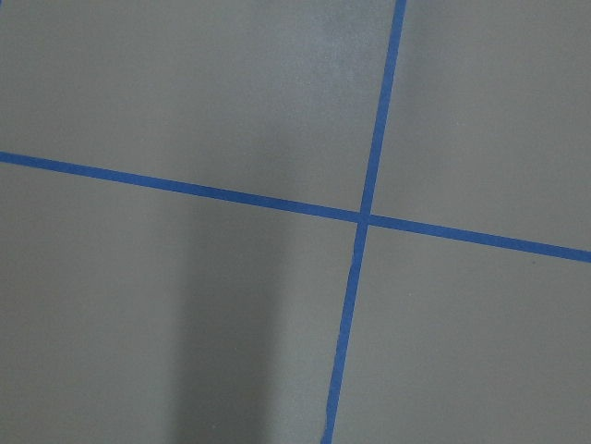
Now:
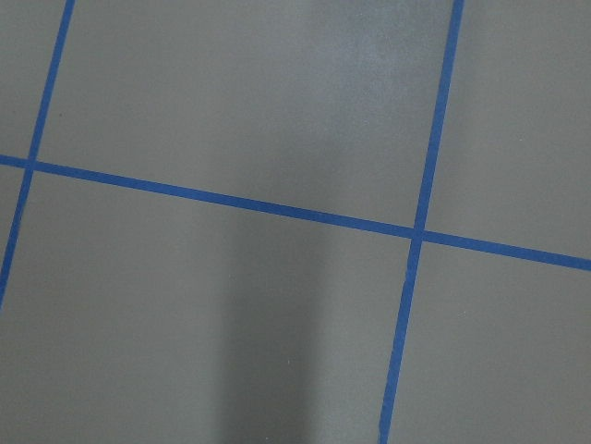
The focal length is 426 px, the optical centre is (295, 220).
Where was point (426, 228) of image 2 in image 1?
[371, 212]
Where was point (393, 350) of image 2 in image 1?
[340, 332]
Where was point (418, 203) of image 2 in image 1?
[364, 188]
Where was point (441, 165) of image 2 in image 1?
[387, 149]
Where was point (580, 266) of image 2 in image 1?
[519, 247]
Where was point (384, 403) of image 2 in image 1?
[331, 385]
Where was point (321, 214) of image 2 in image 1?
[269, 199]
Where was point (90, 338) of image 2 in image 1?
[35, 327]
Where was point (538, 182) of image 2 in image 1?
[480, 166]
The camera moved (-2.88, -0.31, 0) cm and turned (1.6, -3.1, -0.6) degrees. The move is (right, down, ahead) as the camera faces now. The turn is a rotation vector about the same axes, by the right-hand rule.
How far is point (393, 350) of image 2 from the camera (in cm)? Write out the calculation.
Same point in image 1: (340, 332)
Lens distortion: small
Corrected for the turn = (340, 332) rotated by (-1.6, 3.1, 0.6) degrees = (363, 346)
Shift in x = 363 − 393 = -30 px
Pixels from centre = 363 − 295 = 68 px
Depth = (focal length × move right − pixels from centre × move ahead) ÷ shift = (426 × (-2.88) − 68 × 0) ÷ (-30) = (-1226.88 − 0) ÷ (-30) = -1226.88 ÷ (-30) = 40.9 cm
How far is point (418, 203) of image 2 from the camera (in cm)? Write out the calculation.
Same point in image 1: (364, 188)
Lens distortion: small
Corrected for the turn = (364, 188) rotated by (-1.6, 3.1, 0.6) degrees = (388, 201)
Shift in x = 388 − 418 = -30 px
Pixels from centre = 388 − 295 = 93 px
Depth = (focal length × move right − pixels from centre × move ahead) ÷ shift = (426 × (-2.88) − 93 × 0) ÷ (-30) = (-1226.88 − 0) ÷ (-30) = -1226.88 ÷ (-30) = 40.9 cm
